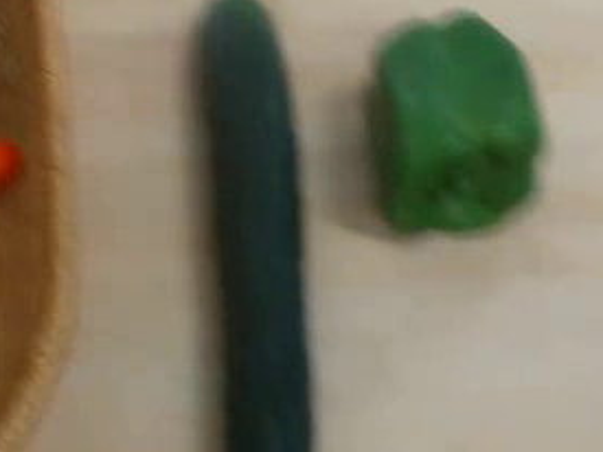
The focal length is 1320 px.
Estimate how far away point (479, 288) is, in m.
0.57
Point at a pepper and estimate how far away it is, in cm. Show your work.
Pixel: (452, 106)
Endpoints: (437, 22), (472, 230)
Size in pixels = √((472 - 437)² + (230 - 22)²) = 211 px
Physical size ≈ 8.9 cm
Depth = focal length · physical size / size in pixels = 1320 · 8.9 / 211 = 55.7 cm
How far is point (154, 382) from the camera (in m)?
0.54
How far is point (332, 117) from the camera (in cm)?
60.8
